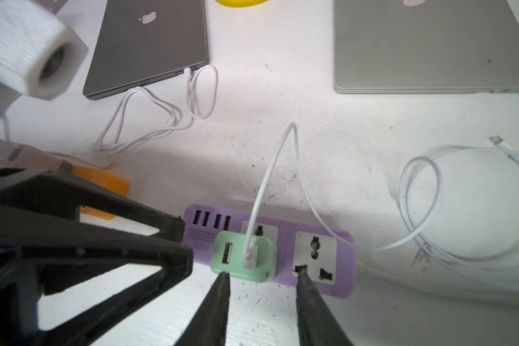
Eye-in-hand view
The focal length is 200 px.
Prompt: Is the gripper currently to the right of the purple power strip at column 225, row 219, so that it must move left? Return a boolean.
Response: true

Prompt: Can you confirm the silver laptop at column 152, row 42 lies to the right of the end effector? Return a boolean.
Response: false

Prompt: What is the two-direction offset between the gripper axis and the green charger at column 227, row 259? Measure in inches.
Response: To line the gripper up with the green charger at column 227, row 259 in its own frame, it should move 0.9 in to the left and 0.9 in down.

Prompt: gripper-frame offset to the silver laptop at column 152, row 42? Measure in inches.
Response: The TCP reaches the silver laptop at column 152, row 42 after a tool-frame translation of 7.5 in to the left, 4.9 in up and 13.2 in forward.

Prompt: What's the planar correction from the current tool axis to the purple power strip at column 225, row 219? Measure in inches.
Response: Shift 1.3 in to the left and 1.3 in down.

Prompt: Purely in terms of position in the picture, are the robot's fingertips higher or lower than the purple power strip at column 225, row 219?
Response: The robot's fingertips are lower in the picture.

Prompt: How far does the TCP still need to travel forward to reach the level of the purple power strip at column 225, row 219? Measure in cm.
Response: Around 8.4 cm to go.

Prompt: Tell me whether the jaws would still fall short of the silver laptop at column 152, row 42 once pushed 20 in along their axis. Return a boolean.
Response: false

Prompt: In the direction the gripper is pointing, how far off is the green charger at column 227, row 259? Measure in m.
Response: 0.031 m.

